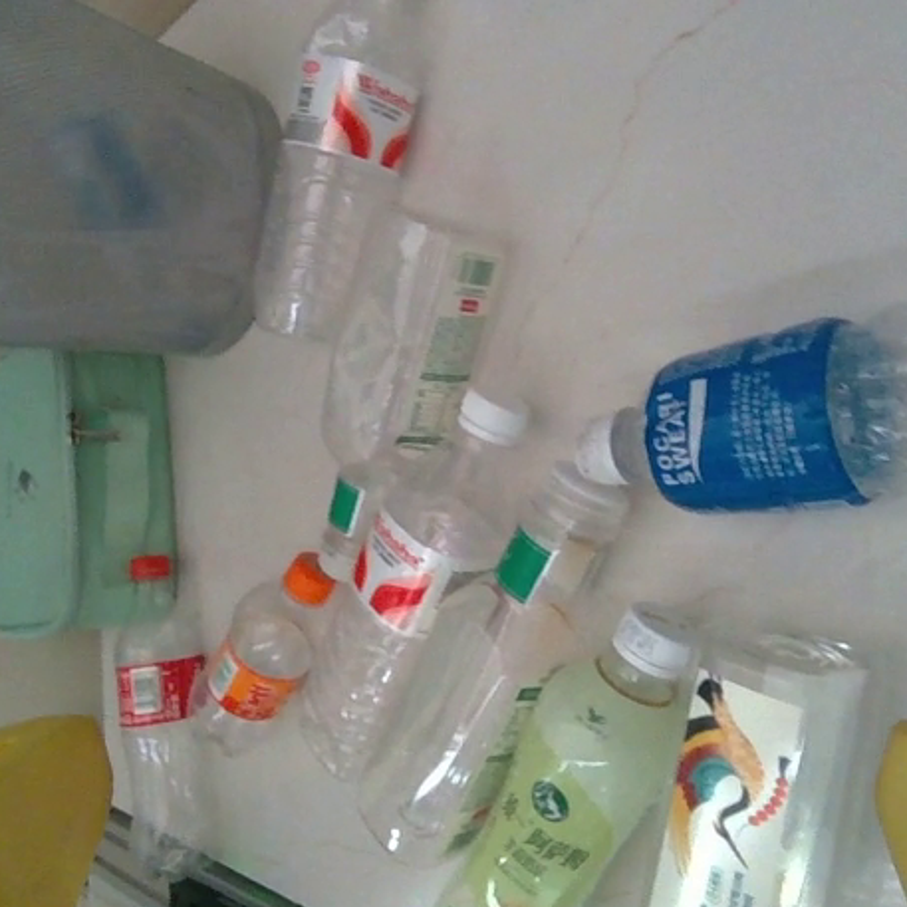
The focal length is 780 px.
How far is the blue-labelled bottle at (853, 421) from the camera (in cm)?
25.6
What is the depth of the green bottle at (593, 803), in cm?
30.4
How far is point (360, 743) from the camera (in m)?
0.412
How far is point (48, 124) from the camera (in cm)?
41.7
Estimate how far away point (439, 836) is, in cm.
36.7
